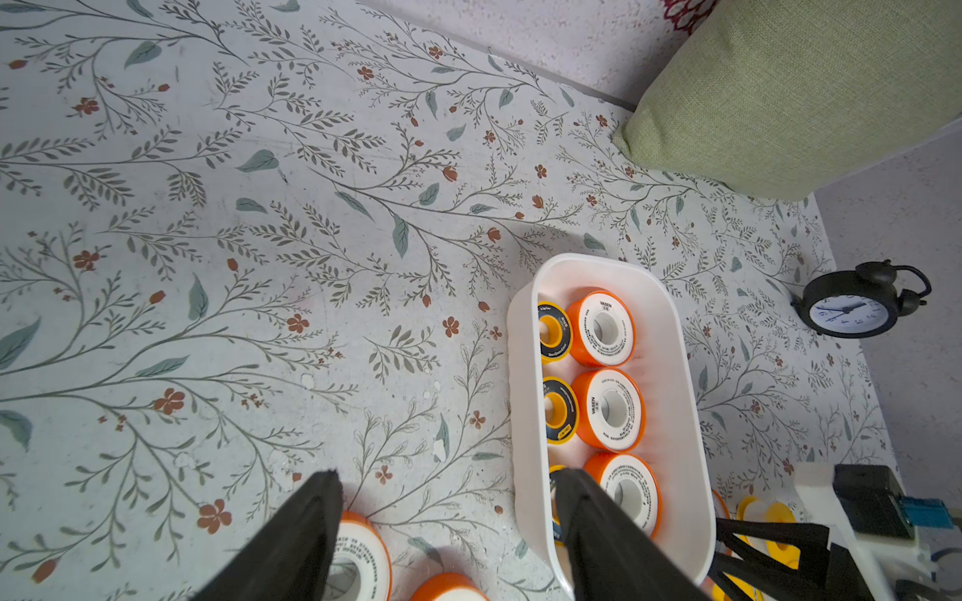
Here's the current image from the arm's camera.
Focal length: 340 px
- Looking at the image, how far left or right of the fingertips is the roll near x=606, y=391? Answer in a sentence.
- The sideways correction needed to align the end effector with the roll near x=606, y=391 is 14.0 cm to the right.
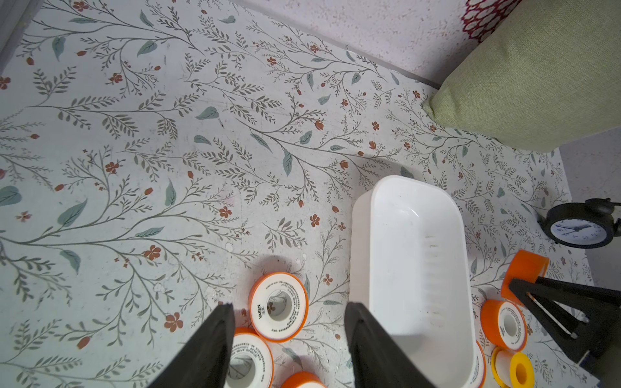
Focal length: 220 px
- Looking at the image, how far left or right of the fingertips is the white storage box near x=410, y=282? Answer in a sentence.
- The sideways correction needed to align the end effector with the white storage box near x=410, y=282 is 17.8 cm to the right.
